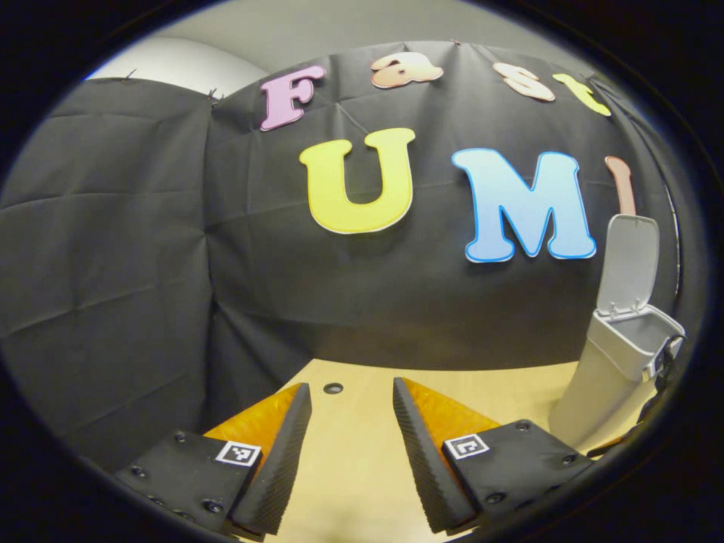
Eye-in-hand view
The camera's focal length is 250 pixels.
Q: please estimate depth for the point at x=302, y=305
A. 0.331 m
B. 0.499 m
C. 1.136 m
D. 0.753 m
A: D. 0.753 m
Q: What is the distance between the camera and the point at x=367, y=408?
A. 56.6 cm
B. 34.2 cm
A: A. 56.6 cm
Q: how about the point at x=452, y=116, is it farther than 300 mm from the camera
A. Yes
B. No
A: A. Yes
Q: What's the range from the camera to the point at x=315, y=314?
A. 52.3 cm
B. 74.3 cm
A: B. 74.3 cm
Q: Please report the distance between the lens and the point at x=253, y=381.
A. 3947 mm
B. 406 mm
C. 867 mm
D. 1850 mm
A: C. 867 mm
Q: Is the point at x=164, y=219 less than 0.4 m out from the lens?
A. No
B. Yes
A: A. No
